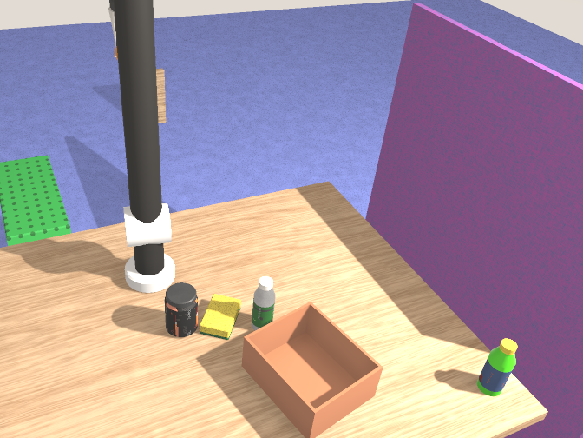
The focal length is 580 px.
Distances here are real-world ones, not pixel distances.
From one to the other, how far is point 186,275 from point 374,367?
510mm

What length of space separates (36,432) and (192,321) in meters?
0.354

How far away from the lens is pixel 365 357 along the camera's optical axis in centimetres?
113.4

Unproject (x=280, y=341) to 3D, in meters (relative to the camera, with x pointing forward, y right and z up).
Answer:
(1.225, -0.023, -0.258)

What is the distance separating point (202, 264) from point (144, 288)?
167 millimetres

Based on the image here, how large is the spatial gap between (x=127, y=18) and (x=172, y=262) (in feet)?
1.926

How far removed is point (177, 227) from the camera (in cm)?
152.8

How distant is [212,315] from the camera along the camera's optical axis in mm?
1253

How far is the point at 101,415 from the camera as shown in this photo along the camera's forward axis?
1059 millimetres

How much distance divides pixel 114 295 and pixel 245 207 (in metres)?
0.473

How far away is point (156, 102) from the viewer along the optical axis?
1.105m

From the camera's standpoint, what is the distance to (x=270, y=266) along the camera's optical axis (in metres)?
1.442

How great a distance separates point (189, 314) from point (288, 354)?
22.5 centimetres

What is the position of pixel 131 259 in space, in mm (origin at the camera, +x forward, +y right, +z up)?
(1357, -380, -96)

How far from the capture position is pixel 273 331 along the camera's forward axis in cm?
118.5

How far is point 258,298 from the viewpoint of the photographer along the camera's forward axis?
121.0cm

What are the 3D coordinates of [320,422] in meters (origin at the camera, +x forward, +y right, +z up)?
(1.052, 0.052, -0.369)

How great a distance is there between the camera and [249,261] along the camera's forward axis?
1.449 metres
